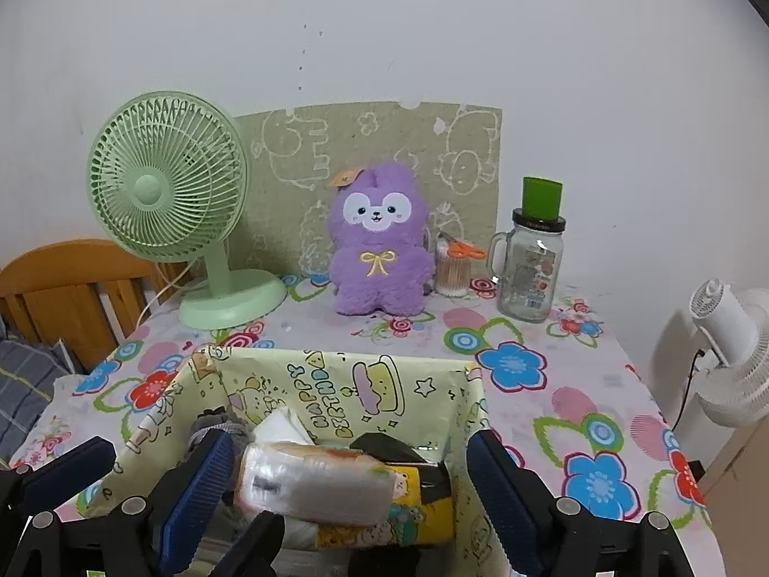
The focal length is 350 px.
Pushing the yellow cartoon-print fabric basket near (429, 404) to the purple plush toy near (382, 266) moves it, in depth from the camera, farther
The purple plush toy near (382, 266) is the target; the vertical direction the yellow cartoon-print fabric basket near (429, 404) needs to travel in the image is up.
